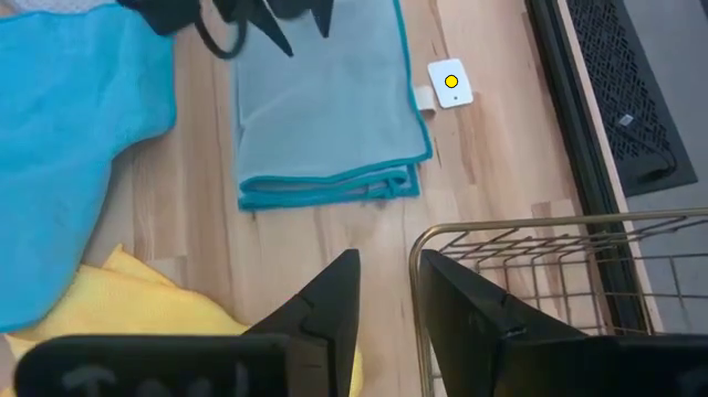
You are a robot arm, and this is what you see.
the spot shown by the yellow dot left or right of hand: Right.
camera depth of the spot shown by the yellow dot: 35.1cm.
